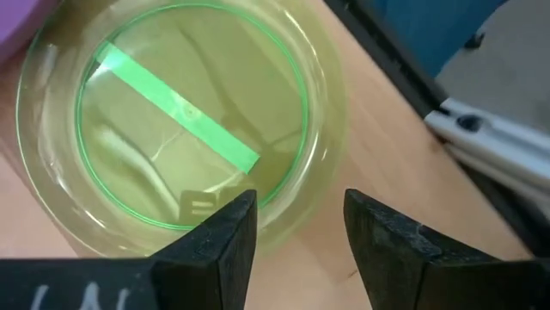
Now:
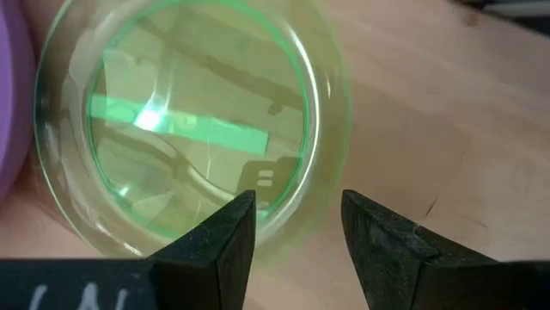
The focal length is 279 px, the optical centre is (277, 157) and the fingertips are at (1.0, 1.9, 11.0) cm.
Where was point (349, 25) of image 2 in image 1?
[357, 107]
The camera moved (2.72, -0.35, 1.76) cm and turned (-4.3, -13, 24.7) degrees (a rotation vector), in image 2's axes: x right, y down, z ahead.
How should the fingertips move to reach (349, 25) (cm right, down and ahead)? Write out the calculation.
Same point in image 1: (357, 107)
Lens distortion: small
Corrected for the turn = (357, 107) rotated by (4.3, 13, -24.7) degrees = (395, 34)
Shift in x = 395 - 349 = 46 px
Pixels from centre = 395 - 277 = 118 px
Depth = (focal length * move right - pixels from centre * move ahead) / shift = (279 * 2.72 - 118 * 1.76) / 46 = (758.88 - 207.68) / 46 = 551.2 / 46 = 12.0 cm
Right of the camera = (x - centre x) * depth / focal length = (349 - 277) * 12.0 / 279 = 3.1 cm
Down from the camera = (y - centre y) * depth / focal length = (25 - 157) * 12.0 / 279 = -5.7 cm
From the fingertips = (right, down, depth) - fingertips = (3.1, -5.7, 12.0) - (1.0, 1.9, 11.0) = (2.1, -7.6, 1.0) cm
Between the fingers? no
